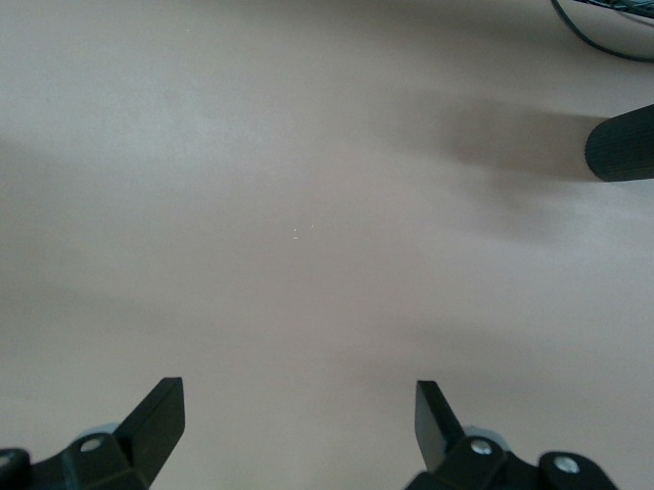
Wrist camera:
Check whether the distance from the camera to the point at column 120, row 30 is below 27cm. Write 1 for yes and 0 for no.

0

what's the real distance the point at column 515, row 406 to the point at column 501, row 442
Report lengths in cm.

6.5cm.

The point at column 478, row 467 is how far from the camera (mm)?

98mm.

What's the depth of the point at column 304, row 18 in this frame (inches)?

22.7in.

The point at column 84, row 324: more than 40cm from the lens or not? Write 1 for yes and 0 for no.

1

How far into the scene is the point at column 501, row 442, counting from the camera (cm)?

63.9cm.

